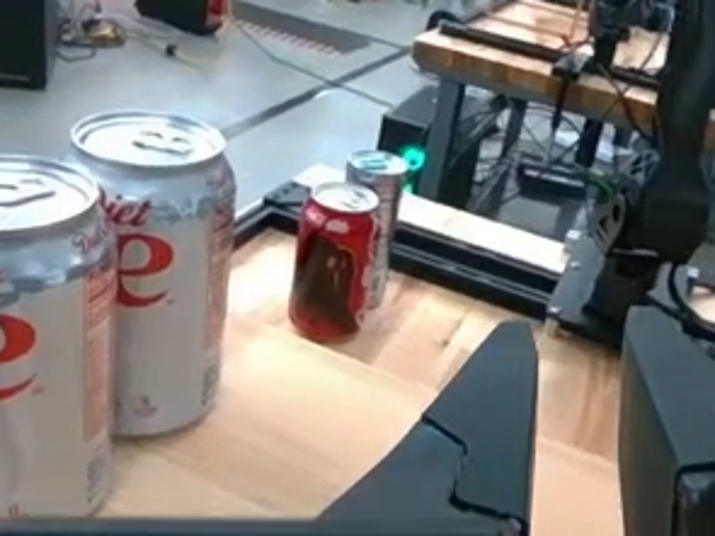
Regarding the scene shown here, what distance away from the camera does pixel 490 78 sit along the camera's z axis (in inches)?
70.62

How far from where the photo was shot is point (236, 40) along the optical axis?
464.5 centimetres

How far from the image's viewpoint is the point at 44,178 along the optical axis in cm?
26.6

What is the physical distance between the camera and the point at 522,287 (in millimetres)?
792

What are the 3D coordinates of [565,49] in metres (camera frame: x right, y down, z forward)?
(0.526, -0.551, 1.907)

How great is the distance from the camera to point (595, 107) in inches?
69.33

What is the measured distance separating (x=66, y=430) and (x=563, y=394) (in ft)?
1.545

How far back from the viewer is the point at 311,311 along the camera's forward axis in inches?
26.36

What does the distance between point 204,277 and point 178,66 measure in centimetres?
398.3

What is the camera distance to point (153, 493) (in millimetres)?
327

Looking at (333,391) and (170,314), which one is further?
(333,391)

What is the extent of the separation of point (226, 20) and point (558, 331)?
4.637m

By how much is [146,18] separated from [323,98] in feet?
4.781

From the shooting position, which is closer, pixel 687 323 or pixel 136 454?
pixel 136 454

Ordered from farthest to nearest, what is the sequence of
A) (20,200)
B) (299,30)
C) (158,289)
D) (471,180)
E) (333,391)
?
(299,30) > (471,180) > (333,391) > (158,289) > (20,200)

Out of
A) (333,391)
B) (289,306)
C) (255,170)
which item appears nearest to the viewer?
(333,391)

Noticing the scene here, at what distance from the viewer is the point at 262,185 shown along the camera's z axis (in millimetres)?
2961

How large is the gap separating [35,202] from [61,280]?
0.086 feet

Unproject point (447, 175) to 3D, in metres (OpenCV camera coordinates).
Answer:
(0.258, -0.262, 2.208)

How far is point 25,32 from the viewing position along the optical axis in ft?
11.304

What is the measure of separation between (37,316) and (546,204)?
271.0 centimetres

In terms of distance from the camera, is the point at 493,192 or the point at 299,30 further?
the point at 299,30

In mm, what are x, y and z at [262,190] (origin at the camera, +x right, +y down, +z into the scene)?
(-334, -286, 2925)
